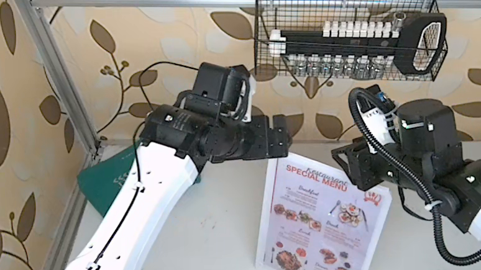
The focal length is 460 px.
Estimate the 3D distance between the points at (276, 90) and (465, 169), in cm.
66.1
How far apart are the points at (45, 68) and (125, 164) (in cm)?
27.8
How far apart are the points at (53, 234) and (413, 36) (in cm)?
92.5
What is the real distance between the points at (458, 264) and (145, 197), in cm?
35.8
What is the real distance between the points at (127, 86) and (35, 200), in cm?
34.5
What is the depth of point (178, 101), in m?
0.601
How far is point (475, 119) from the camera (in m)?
1.182
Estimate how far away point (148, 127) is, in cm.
54.2
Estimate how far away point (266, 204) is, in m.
0.879
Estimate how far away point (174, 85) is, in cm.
113.4
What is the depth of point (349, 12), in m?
0.941
